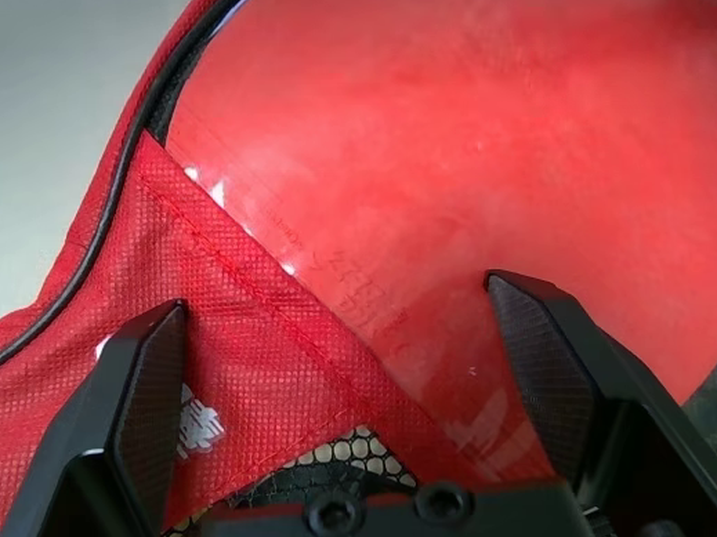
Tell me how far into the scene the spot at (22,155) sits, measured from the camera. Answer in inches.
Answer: Depth: 5.2 inches.
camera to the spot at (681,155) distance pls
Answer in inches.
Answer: 6.0 inches from the camera.
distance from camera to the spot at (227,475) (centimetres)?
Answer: Close to 12.3 centimetres.
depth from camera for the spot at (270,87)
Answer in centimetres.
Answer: Approximately 14.0 centimetres.
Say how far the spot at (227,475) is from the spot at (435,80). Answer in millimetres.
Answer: About 115 millimetres, straight-line.
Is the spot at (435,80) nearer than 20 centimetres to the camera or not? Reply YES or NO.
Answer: YES
